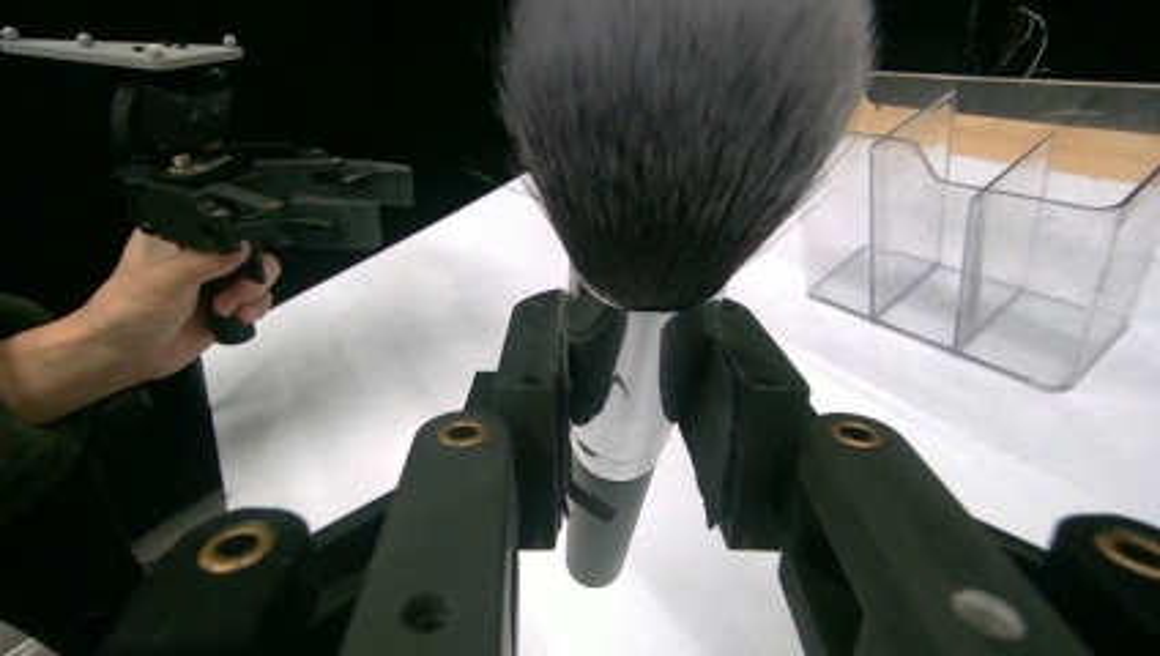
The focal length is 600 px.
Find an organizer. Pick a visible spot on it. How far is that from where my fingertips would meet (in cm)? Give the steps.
Where the fingertips would meet: pixel (626, 362), depth: about 11.2 cm
Organizer: pixel (980, 211), depth: about 22.0 cm
Ahead = object depth - fingertip depth = 22.0 - 11.2 = 10.8 cm
Right of the fingertips: about 14.1 cm
Down from the fingertips: about -5.0 cm
Straight-line distance = sqrt(ahead^2 + right^2 + down^2) = sqrt(10.8^2 + 14.1^2 + (-5.0)^2) = 18.5 cm
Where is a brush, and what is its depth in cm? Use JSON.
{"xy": [679, 102], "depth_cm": 5.8}
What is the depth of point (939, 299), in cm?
25.8
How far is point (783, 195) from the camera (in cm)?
6.5
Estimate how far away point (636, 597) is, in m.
0.23
